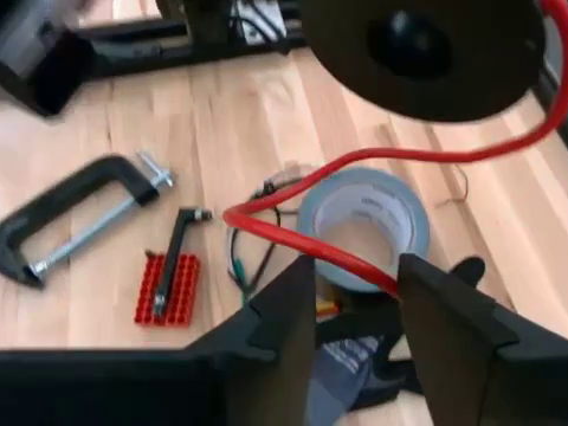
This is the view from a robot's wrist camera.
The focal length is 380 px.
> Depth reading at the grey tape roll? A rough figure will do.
34 cm, roughly.
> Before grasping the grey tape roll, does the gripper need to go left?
no
